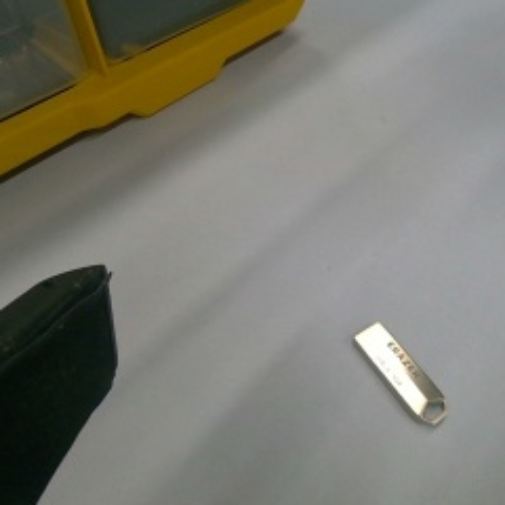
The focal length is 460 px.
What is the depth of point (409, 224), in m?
0.198
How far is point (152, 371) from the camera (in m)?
0.155
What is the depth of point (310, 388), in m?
0.153
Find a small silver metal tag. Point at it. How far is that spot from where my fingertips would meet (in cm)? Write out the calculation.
Where the fingertips would meet: at (327, 283), depth ≈ 11.4 cm
Small silver metal tag: at (400, 371), depth ≈ 15.5 cm
Forward = object depth - fingertip depth = 15.5 - 11.4 = 4.1 cm
Right of the fingertips ≈ 2.9 cm
Down from the fingertips ≈ 3.3 cm
Total distance = √(forward² + right² + down²) = √(4.1² + 2.9² + 3.3²) = 6.0 cm
